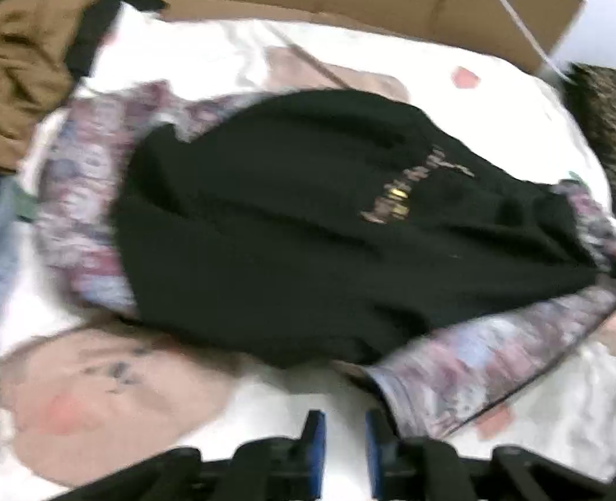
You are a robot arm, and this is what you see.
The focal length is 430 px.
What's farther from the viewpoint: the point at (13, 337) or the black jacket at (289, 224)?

The black jacket at (289, 224).

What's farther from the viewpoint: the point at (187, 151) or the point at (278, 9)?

The point at (278, 9).

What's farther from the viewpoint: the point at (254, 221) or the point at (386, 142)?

The point at (386, 142).

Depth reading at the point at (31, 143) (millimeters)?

About 366 millimeters.

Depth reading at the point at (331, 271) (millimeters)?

About 354 millimeters.

